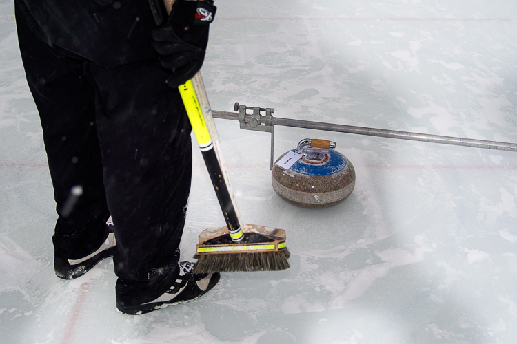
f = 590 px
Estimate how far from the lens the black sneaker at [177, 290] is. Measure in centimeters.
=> The black sneaker at [177, 290] sits about 179.6 cm away.
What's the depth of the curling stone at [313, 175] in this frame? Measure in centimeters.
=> The depth is 210.3 cm.
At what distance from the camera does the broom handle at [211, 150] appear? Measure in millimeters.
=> Approximately 1590 mm.
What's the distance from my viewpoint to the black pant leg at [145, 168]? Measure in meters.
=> I'd estimate 1.537 m.
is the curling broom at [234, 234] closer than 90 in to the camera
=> yep
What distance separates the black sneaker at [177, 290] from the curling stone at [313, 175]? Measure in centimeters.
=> About 64.2 cm apart.
